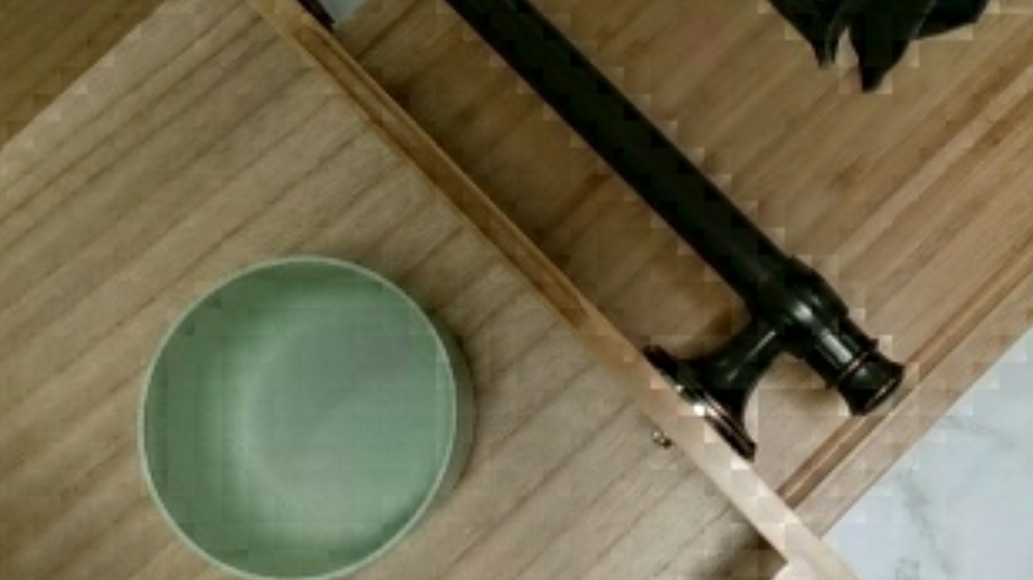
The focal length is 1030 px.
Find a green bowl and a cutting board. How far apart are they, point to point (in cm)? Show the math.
Green bowl: at (303, 417), depth ≈ 40.4 cm
Cutting board: at (964, 139), depth ≈ 43.5 cm
Difference across the image ≈ 28.9 cm
Depth difference = 43.5 - 40.4 = 3.1 cm
Distance = √(difference across the image² + depth difference²) = √(28.9² + 3.1²) = 29.1 cm
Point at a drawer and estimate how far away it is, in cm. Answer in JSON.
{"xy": [129, 189], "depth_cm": 42.8}
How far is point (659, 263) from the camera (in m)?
0.431
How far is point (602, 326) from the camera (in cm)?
32.5
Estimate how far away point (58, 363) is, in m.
0.417
